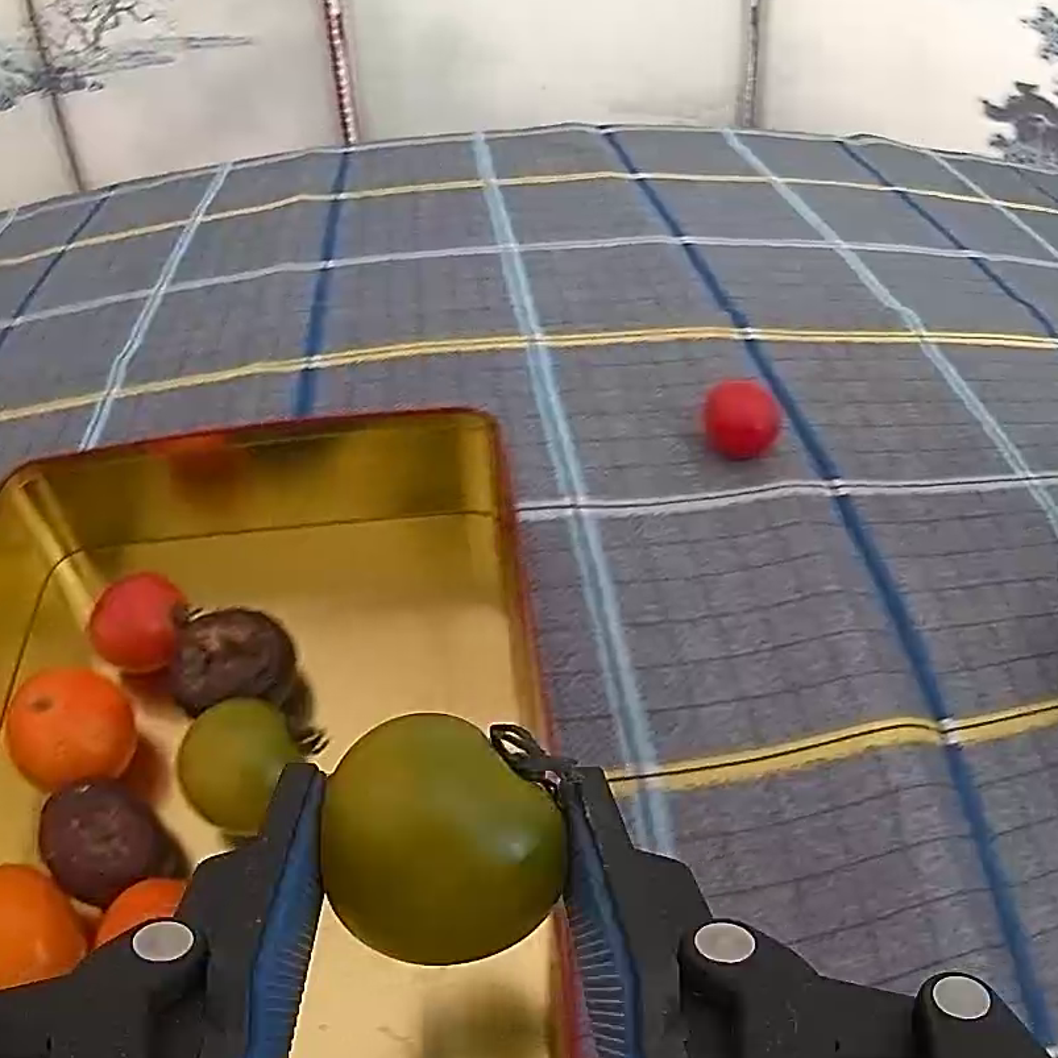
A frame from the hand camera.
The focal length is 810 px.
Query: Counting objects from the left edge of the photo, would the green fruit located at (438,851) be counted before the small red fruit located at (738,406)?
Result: yes
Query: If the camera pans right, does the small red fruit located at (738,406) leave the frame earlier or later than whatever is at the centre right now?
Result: later
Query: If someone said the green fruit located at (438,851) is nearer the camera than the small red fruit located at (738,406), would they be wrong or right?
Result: right
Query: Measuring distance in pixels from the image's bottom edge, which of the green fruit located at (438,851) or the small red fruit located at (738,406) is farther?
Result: the small red fruit
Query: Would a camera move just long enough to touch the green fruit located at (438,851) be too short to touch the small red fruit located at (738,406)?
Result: yes
